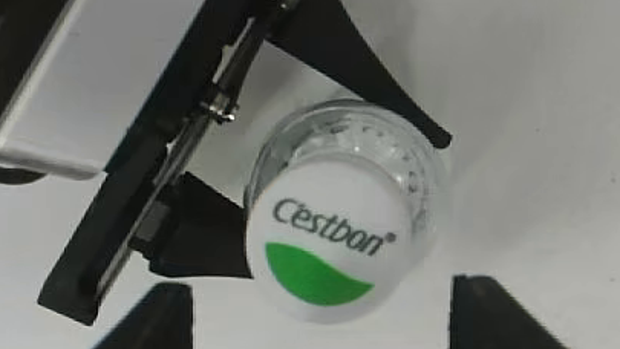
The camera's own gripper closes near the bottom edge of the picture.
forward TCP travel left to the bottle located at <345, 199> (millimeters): 17
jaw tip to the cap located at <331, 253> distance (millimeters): 16
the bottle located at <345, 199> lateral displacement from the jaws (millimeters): 4 right
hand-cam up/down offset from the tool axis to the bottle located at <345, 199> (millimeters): 16 up
